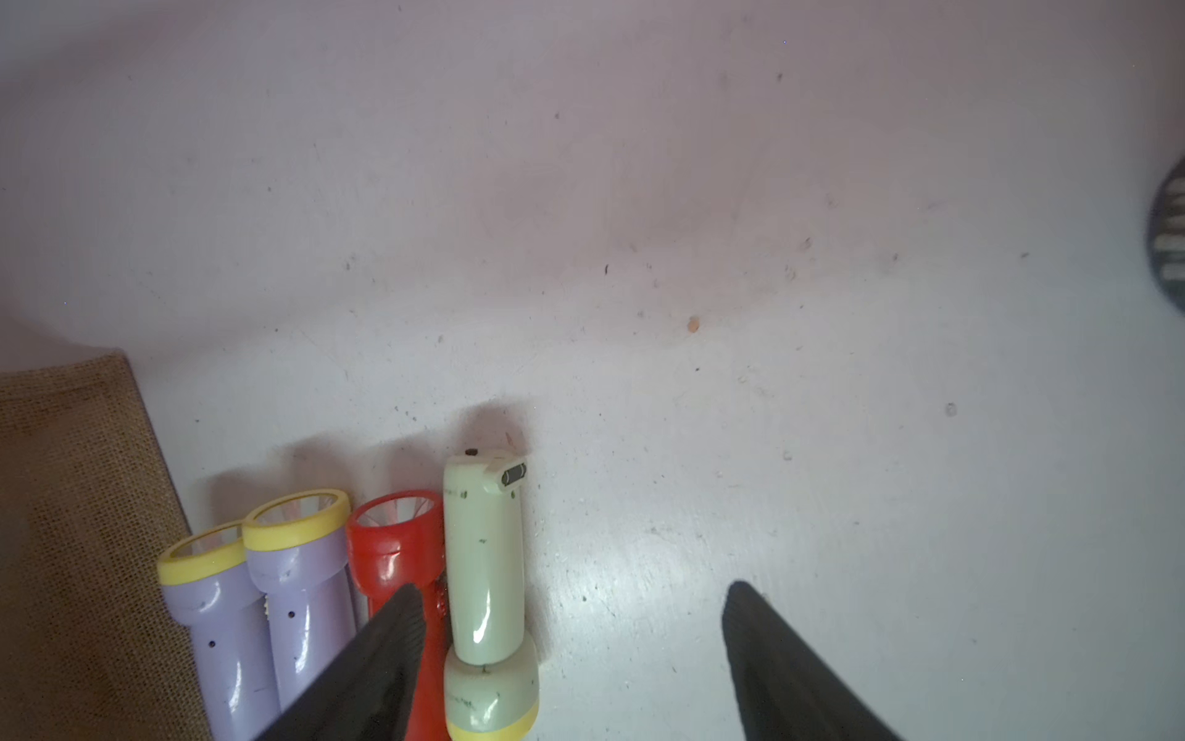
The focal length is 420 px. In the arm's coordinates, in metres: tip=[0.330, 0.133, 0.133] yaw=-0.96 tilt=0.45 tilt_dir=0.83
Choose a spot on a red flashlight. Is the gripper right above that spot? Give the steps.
Red flashlight: at (395, 544)
Where the gripper would land: (601, 469)
Error right in the image: about -0.090 m
Error up in the image: about -0.025 m
Image right, in the arm's axes = (cos(yaw), sin(yaw)) = (cos(-0.96), sin(-0.96)) = (0.574, -0.819)
Image up, in the arm's axes = (-sin(yaw), cos(yaw)) = (0.819, 0.574)
Move = error right * image right + error up * image up = -0.090 * (0.574, -0.819) + (-0.025) * (0.819, 0.574) = (-0.072, 0.059) m
New position = tip + move = (0.330, 0.133) + (-0.072, 0.059) = (0.258, 0.192) m
Distance to move = sqrt((-0.072)^2 + 0.059^2) = 0.093 m
Lined up (within 0.02 m)? 0.093 >= 0.02, so no
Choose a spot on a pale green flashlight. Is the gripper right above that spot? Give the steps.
Pale green flashlight: at (484, 565)
Where the gripper would land: (601, 469)
Error right in the image: about -0.052 m
Error up in the image: about -0.034 m
Image right, in the arm's axes = (cos(yaw), sin(yaw)) = (cos(-0.96), sin(-0.96)) = (0.574, -0.819)
Image up, in the arm's axes = (-sin(yaw), cos(yaw)) = (0.819, 0.574)
Move = error right * image right + error up * image up = -0.052 * (0.574, -0.819) + (-0.034) * (0.819, 0.574) = (-0.058, 0.023) m
New position = tip + move = (0.330, 0.133) + (-0.058, 0.023) = (0.272, 0.156) m
Distance to move = sqrt((-0.058)^2 + 0.023^2) = 0.062 m
Lined up (within 0.02 m)? 0.062 >= 0.02, so no
